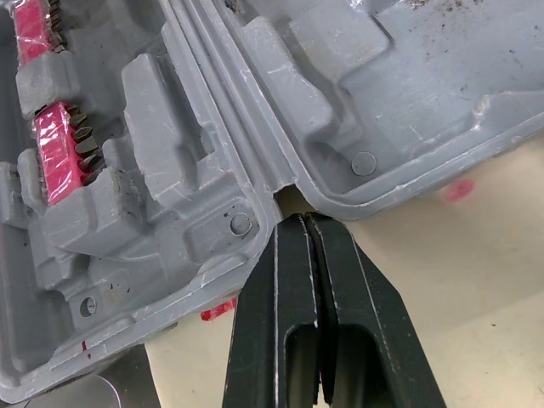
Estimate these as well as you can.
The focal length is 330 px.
For this photo, is the surface at 48,189 or the surface at 16,123 closer to the camera? Answer in JSON.

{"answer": "surface at 48,189"}

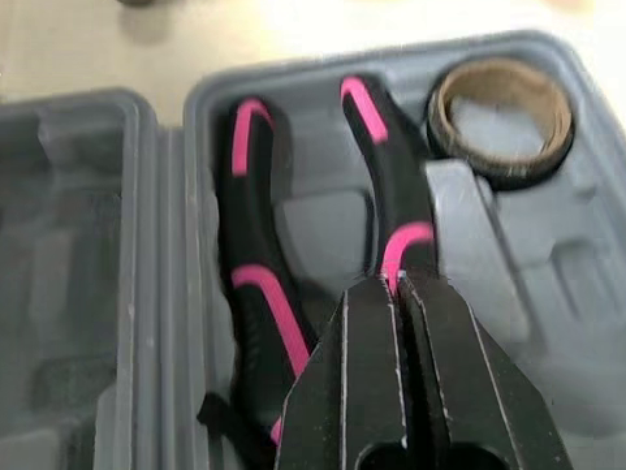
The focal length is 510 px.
For this photo, is the surface at 206,108 or the surface at 443,249 closer to the camera? Answer in JSON.

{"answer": "surface at 443,249"}

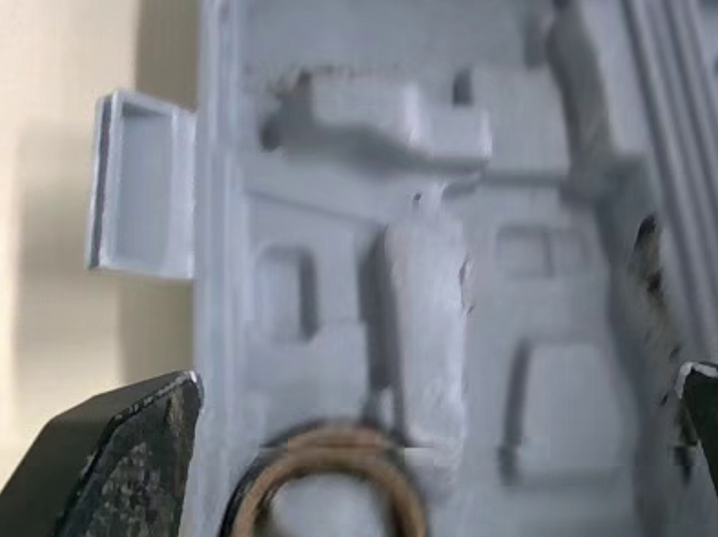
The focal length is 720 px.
For this photo, is the surface at 704,66 or the surface at 95,263 closer to the camera? Answer in JSON.

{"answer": "surface at 95,263"}

